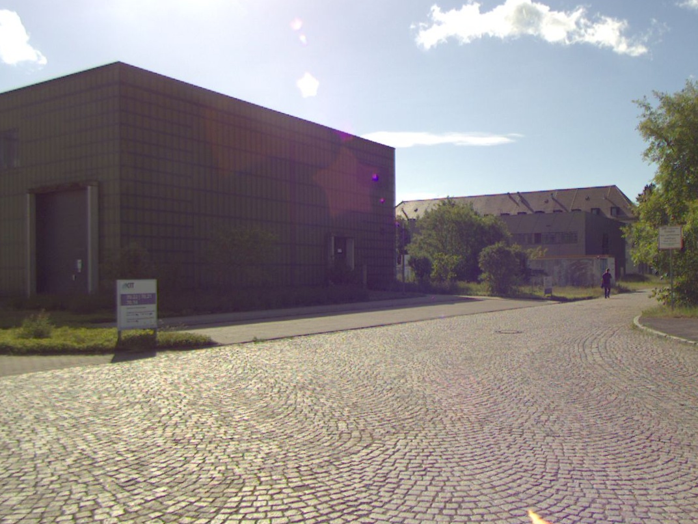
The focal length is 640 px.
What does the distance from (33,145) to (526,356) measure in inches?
1159

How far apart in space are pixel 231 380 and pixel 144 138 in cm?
2371

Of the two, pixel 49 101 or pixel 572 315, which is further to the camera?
pixel 49 101

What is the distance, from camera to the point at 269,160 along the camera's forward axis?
122 ft

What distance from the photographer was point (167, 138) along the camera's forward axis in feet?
104

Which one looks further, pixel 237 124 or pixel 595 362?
pixel 237 124

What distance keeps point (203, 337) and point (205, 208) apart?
2004 cm

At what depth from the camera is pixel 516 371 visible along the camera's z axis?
379 inches

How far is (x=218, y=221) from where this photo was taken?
29074 mm

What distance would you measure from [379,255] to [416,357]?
116 ft

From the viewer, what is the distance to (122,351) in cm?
1263

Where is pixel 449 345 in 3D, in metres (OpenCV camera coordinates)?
(2.05, 1.63, 12.73)

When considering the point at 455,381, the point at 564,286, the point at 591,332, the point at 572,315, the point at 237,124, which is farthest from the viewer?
the point at 564,286

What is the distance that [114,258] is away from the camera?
23781mm

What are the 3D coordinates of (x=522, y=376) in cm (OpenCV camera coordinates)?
(250, 159, 900)

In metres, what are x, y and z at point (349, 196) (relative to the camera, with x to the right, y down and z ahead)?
(0.13, -4.22, 43.59)

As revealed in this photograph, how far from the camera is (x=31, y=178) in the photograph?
33.2 meters

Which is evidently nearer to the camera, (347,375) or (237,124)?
(347,375)

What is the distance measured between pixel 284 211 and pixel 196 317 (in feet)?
62.2

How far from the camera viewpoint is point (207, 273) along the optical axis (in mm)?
33441

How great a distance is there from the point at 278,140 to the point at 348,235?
8.20m

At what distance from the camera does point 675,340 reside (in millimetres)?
12947

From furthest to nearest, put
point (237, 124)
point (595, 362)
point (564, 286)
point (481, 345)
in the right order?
point (564, 286) > point (237, 124) > point (481, 345) > point (595, 362)
